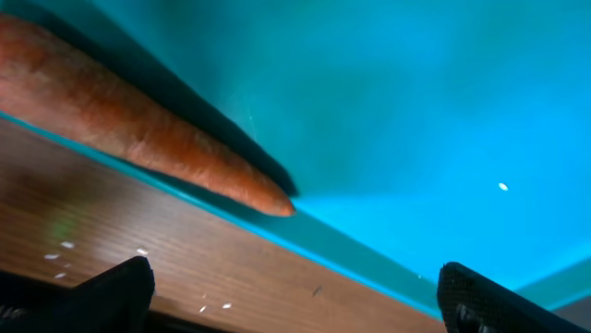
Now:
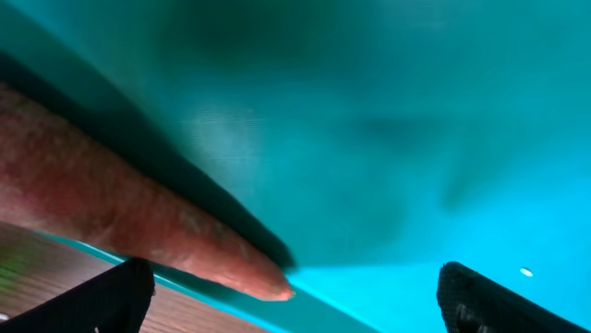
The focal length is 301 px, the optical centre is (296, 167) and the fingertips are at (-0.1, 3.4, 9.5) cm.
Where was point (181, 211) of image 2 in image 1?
[195, 134]
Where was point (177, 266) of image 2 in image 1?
[196, 180]
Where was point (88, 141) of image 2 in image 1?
[118, 78]
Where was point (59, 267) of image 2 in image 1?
[106, 199]
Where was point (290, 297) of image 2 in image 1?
[292, 213]
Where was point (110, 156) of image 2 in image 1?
[136, 90]
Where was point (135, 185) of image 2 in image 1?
[157, 111]
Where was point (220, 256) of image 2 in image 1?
[229, 171]
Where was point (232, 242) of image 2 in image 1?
[238, 161]
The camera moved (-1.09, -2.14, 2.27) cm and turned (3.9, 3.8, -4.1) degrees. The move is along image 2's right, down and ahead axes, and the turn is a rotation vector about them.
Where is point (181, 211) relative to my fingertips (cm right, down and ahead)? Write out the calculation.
Same point in image 1: (195, 134)
Lens distortion: small
Corrected for the turn = (195, 134) rotated by (-3.9, -3.8, 4.1) degrees = (175, 146)
Shift in y = 146 - 211 = -65 px
Pixels from centre = 146 - 167 = -21 px
Depth = (focal length * move down - pixels from centre * move ahead) / shift = (301 * (-2.14) - (-21) * 2.27) / (-65) = (-644.14 - (-47.67)) / (-65) = -596.47 / (-65) = 9.2 cm
Right of the camera = (x - centre x) * depth / focal length = (181 - 296) * 9.2 / 301 = -3.5 cm
Down from the camera = (y - centre y) * depth / focal length = (211 - 167) * 9.2 / 301 = 1.3 cm
Offset = (right, down, depth) - fingertips = (-3.5, 1.3, 9.2) - (-0.1, 3.4, 9.5) = (-3.4, -2.1, -0.3) cm
Would closing now pinch that exact spot? no
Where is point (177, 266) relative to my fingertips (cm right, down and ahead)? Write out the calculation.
Same point in image 1: (196, 180)
Lens distortion: small
Corrected for the turn = (196, 180) rotated by (-3.9, -3.8, 4.1) degrees = (171, 193)
Shift in y = 193 - 266 = -73 px
Pixels from centre = 193 - 167 = 26 px
Depth = (focal length * move down - pixels from centre * move ahead) / shift = (301 * (-2.14) - 26 * 2.27) / (-73) = (-644.14 - 59.02) / (-73) = -703.16 / (-73) = 9.6 cm
Right of the camera = (x - centre x) * depth / focal length = (177 - 296) * 9.6 / 301 = -3.8 cm
Down from the camera = (y - centre y) * depth / focal length = (266 - 167) * 9.6 / 301 = 3.2 cm
Offset = (right, down, depth) - fingertips = (-3.8, 3.2, 9.6) - (-0.1, 3.4, 9.5) = (-3.7, -0.2, 0.1) cm
Would closing now pinch that exact spot? maybe
